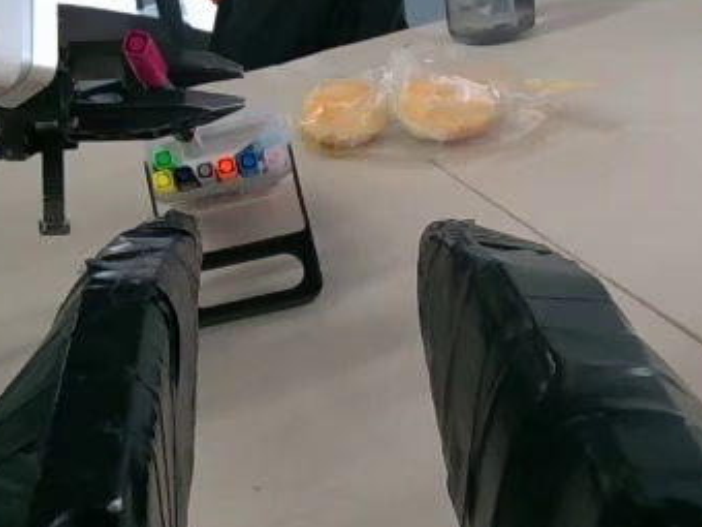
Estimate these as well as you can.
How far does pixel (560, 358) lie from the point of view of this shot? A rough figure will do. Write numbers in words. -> Sixty-eight millimetres
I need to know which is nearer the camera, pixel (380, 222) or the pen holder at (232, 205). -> The pen holder at (232, 205)
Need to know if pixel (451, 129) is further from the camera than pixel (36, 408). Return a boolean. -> True
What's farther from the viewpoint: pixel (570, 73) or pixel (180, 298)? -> Pixel (570, 73)
